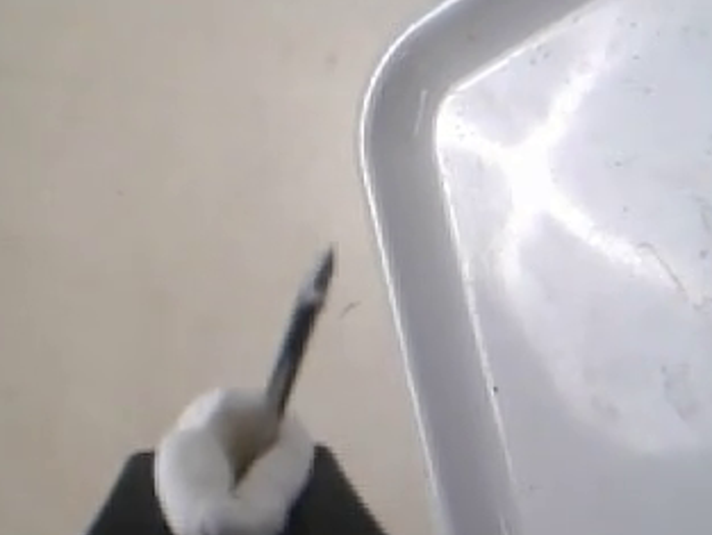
**Of the two, pixel (169,278) and pixel (701,130), which one is farther back?**
pixel (169,278)

**What's the camera depth reading for pixel (44,135) in mm? Just the number.**
454

**Is pixel (574,89) further away from the camera than pixel (387,379)?**
Nope.

**Determine the distance from pixel (592,445) to pixel (387,379). [mm] Just the number.**
65

**I'd like the distance from the camera to pixel (592,445). [mm] Just the number.**
247

